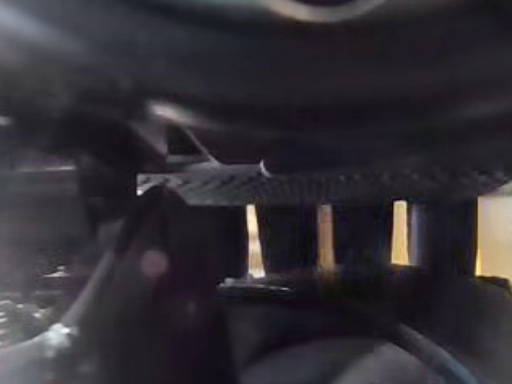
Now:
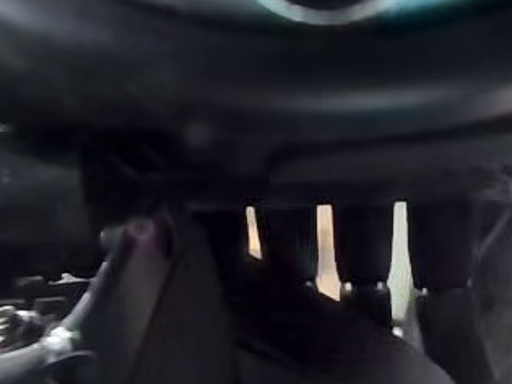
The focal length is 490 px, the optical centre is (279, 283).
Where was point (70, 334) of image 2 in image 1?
on the gripper
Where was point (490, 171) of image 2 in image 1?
on the gripper
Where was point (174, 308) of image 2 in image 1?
on the gripper
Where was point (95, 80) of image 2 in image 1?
on the gripper
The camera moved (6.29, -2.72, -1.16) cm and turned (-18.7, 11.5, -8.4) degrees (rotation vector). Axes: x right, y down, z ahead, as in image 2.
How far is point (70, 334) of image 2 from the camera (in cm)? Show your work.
Same point in image 1: it moves with the camera, so can't triangulate
Depth by eye ≈ 4.7 cm
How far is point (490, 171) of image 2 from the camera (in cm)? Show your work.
Same point in image 1: it moves with the camera, so can't triangulate
Depth by eye ≈ 6.8 cm
